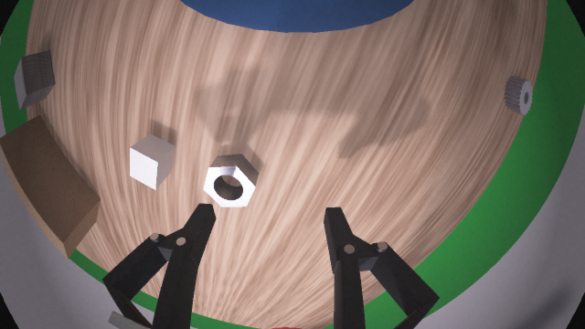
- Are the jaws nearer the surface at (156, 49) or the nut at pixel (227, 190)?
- The nut at pixel (227, 190).
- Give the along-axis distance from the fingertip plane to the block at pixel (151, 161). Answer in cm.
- 1.8 cm.
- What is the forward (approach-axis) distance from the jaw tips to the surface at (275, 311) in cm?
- 4.1 cm.
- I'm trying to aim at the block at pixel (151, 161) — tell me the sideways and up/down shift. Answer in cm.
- 7.8 cm left, then 2.4 cm up.
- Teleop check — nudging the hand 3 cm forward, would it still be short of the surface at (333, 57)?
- Yes.
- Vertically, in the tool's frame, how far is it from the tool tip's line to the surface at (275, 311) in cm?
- 27.6 cm down.
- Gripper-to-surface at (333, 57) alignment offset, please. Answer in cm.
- 3.7 cm right, then 7.8 cm up.
